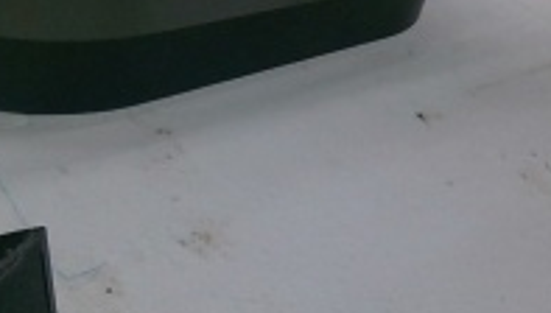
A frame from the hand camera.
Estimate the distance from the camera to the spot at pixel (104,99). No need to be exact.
23 centimetres.
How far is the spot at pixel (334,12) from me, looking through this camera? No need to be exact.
29 centimetres.
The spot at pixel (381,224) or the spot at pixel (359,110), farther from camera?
The spot at pixel (359,110).
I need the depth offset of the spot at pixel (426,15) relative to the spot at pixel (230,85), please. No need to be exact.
10 centimetres.
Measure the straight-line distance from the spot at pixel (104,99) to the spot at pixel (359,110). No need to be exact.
11 centimetres.
